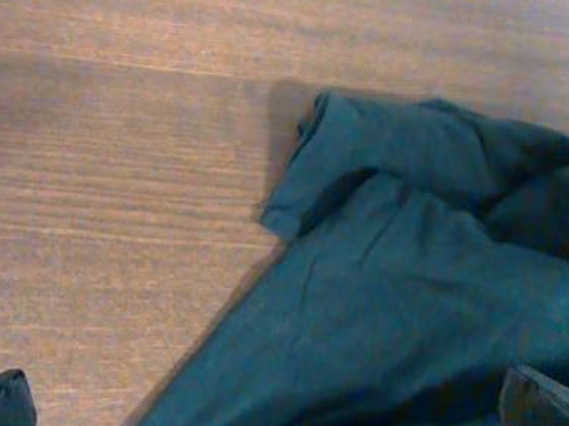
remaining end effector advance to the fabric at (492, 253)? Give it in cm. Round it. Digits only.
Answer: 18
From the wrist camera, does the fabric at (492, 253) show up left or right of the gripper?
Answer: right
